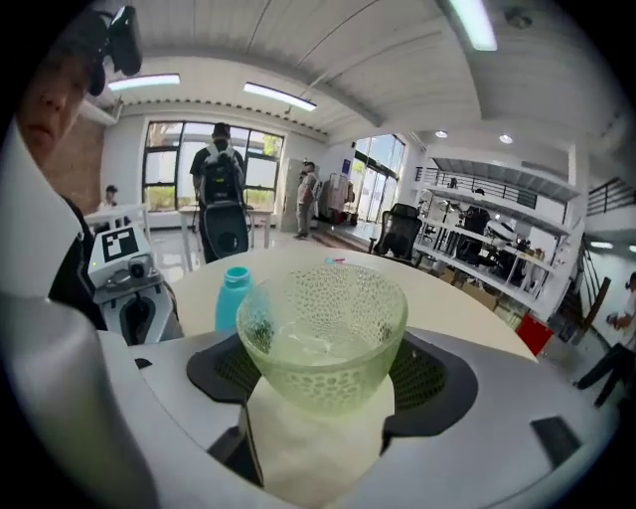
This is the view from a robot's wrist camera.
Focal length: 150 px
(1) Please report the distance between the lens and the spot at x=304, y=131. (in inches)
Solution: 136.8 in
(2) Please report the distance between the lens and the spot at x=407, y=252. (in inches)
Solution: 67.4 in
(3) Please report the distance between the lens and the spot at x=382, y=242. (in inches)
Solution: 72.2 in
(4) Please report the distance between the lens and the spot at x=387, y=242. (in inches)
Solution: 71.4 in
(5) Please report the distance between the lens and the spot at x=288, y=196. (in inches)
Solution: 144.5 in
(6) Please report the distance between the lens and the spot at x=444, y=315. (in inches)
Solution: 12.8 in
